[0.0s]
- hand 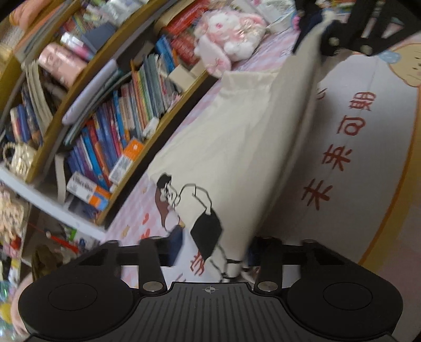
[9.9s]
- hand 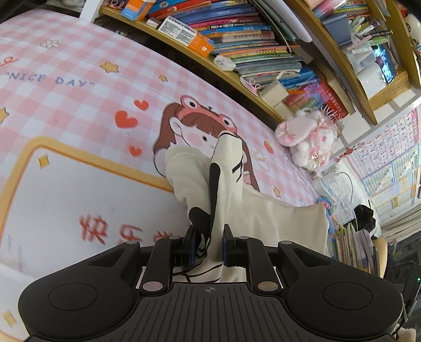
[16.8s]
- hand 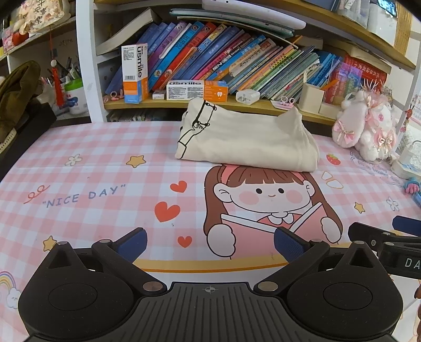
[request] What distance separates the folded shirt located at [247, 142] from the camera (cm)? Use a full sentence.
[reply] The estimated depth of the folded shirt located at [247, 142] from the camera is 31.5 cm.
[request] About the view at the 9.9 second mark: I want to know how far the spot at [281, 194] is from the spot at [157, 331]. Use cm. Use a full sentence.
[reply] The actual distance between the spot at [281, 194] and the spot at [157, 331] is close to 40.8 cm.
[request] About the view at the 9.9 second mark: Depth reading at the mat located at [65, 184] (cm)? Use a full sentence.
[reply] Seen from the camera, the mat located at [65, 184] lies at a depth of 15.3 cm.
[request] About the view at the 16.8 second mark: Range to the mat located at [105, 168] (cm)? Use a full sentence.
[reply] From where the picture was taken, the mat located at [105, 168] is about 30.5 cm away.
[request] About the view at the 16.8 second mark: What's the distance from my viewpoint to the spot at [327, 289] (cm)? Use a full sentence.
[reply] The spot at [327, 289] sits 5.1 cm from the camera.
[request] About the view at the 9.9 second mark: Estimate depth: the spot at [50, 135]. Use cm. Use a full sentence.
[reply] The estimated depth of the spot at [50, 135] from the camera is 15.7 cm.
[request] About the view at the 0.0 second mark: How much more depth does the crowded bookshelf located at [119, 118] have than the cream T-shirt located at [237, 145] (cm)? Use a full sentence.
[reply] The depth gap between the cream T-shirt located at [237, 145] and the farther crowded bookshelf located at [119, 118] is 31.3 cm.
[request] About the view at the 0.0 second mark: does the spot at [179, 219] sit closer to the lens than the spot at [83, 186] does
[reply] yes
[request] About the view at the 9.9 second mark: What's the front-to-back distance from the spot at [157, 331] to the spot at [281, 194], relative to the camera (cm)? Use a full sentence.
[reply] The camera's distance to the spot at [281, 194] is greater than its distance to the spot at [157, 331] by 37.2 cm.
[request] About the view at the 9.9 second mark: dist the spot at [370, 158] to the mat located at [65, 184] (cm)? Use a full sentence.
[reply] The straight-line distance between the spot at [370, 158] and the mat located at [65, 184] is 164.8 cm.
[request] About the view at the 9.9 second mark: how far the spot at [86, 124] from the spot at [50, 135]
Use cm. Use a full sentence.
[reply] The spot at [86, 124] and the spot at [50, 135] sit about 4.8 cm from each other.
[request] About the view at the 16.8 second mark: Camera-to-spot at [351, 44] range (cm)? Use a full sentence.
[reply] The depth of the spot at [351, 44] is 35.3 cm.
